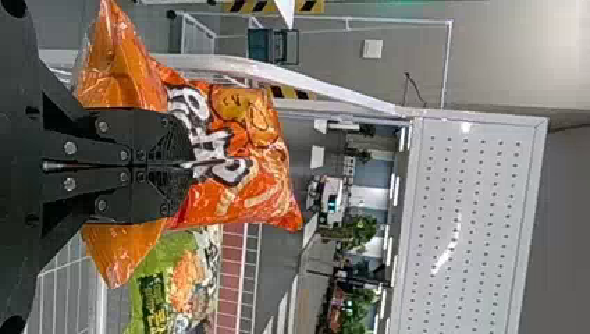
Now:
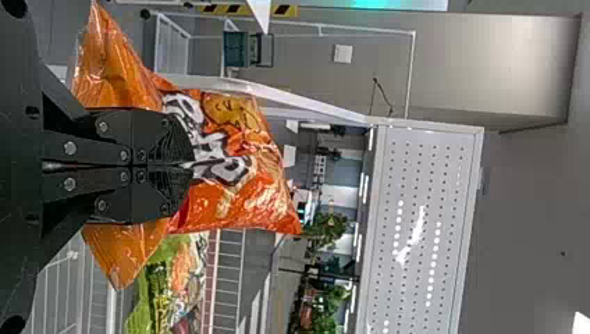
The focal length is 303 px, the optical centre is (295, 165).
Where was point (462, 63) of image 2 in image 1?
[505, 54]
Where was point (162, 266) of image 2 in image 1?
[158, 278]
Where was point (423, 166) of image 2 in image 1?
[469, 163]
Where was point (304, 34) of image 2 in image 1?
[330, 29]
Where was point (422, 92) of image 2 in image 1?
[459, 87]
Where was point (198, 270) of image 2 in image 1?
[206, 279]
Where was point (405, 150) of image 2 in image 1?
[446, 146]
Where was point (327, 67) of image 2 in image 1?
[356, 64]
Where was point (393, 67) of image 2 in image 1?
[426, 61]
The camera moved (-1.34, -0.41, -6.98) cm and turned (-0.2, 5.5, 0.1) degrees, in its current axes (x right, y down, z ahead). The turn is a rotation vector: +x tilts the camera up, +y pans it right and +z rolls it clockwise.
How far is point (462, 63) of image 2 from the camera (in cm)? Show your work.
Same point in image 1: (505, 54)
Lens distortion: small
Without the rotation = (505, 54) rotated by (0.2, -5.5, -0.1) degrees = (465, 59)
Disparity in y = 59 - 63 = -4 px, too small to triangulate
Depth by eye ≈ 206.1 cm
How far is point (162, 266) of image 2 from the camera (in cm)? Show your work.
Same point in image 1: (158, 278)
Lens distortion: small
Without the rotation = (158, 278) rotated by (0.2, -5.5, -0.1) degrees = (122, 283)
Disparity in x = 122 - 162 = -40 px
Pixels from centre = 122 - 295 = -173 px
Depth = (focal length * move right - pixels from centre * move ahead) / disparity = (303 * (-1.34) - (-173) * (-6.98)) / (-40) = (-406.02 - 1207.54) / (-40) = -1613.56 / (-40) = 40.3 cm
